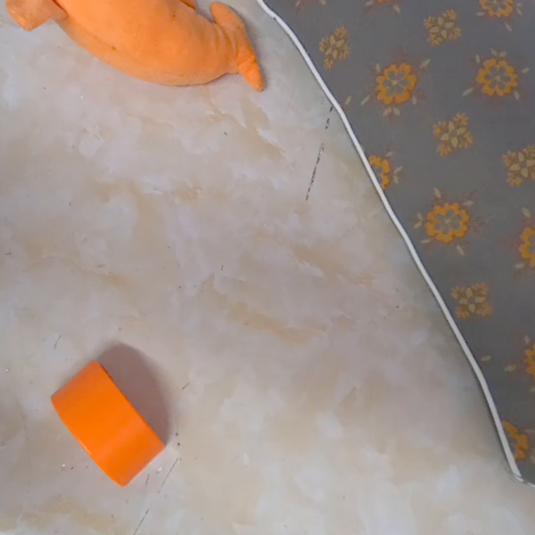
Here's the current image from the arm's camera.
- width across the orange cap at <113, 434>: 31 mm
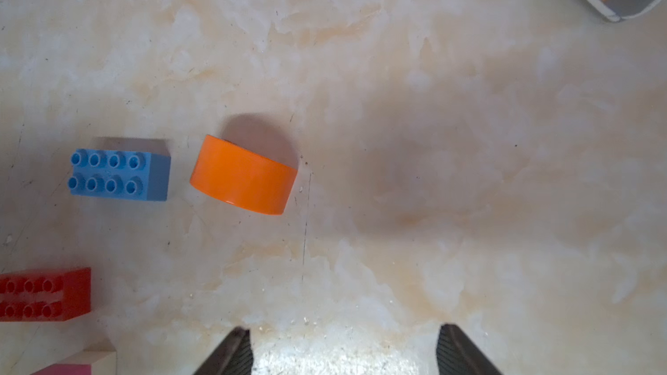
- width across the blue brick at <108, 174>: 32 mm
